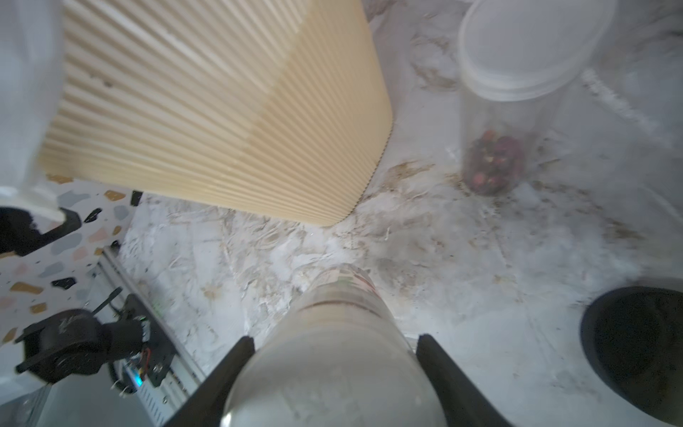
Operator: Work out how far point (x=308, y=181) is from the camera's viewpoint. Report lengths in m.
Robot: About 0.214 m.
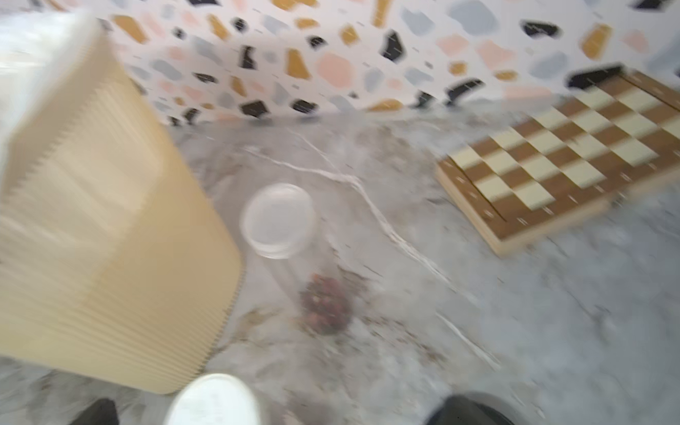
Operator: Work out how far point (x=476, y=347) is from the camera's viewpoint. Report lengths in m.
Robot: About 0.349 m.
